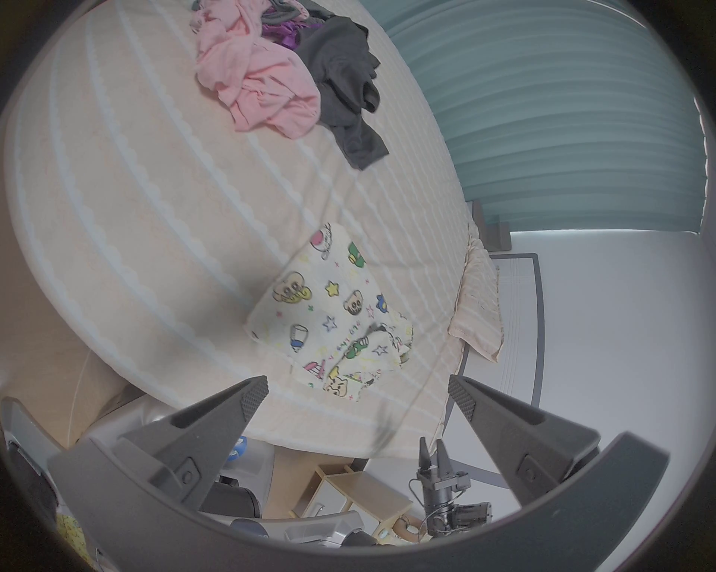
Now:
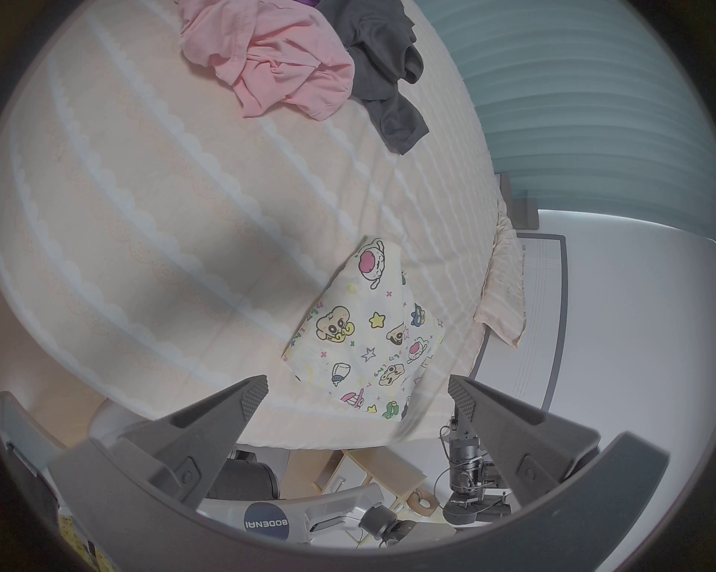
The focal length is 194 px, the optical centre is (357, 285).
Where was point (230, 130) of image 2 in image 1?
[224, 138]
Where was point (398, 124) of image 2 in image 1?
[360, 146]
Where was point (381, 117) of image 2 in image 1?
[345, 140]
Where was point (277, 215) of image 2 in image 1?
[252, 203]
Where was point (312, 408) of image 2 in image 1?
[269, 386]
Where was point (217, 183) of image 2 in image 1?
[210, 173]
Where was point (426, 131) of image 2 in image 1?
[386, 153]
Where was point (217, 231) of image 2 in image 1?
[204, 207]
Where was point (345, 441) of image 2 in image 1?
[308, 438]
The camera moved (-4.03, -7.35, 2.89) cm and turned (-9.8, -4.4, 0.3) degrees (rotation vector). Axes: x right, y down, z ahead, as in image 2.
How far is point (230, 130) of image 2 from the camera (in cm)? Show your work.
Match in image 1: (224, 138)
Lens distortion: too large to triangulate
Depth by eye ≈ 13.4 cm
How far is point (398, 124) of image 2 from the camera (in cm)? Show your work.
Match in image 1: (360, 146)
Lens distortion: too large to triangulate
Depth by eye ≈ 26.4 cm
